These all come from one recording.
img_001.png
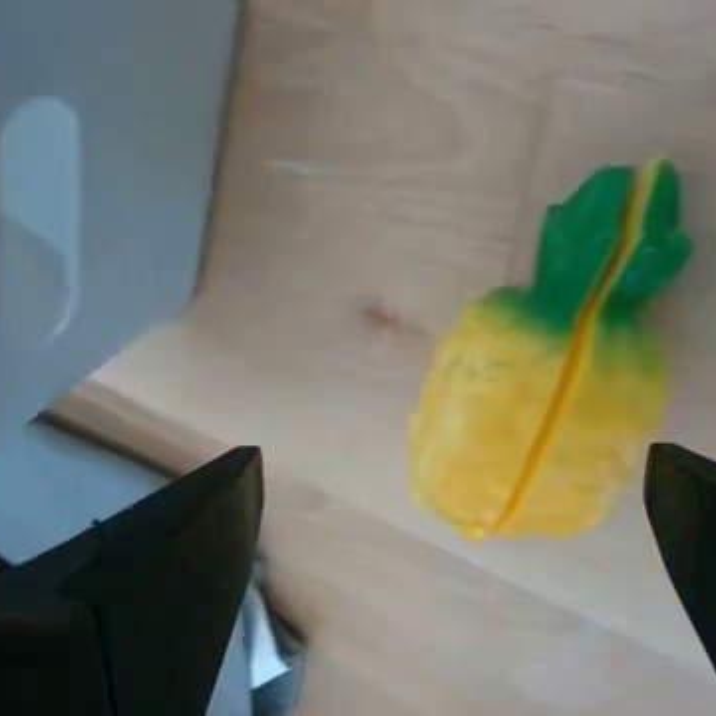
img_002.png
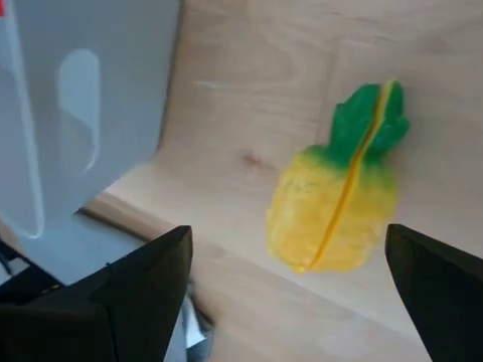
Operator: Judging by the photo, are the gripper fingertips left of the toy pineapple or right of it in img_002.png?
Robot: left
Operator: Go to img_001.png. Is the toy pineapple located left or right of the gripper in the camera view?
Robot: right
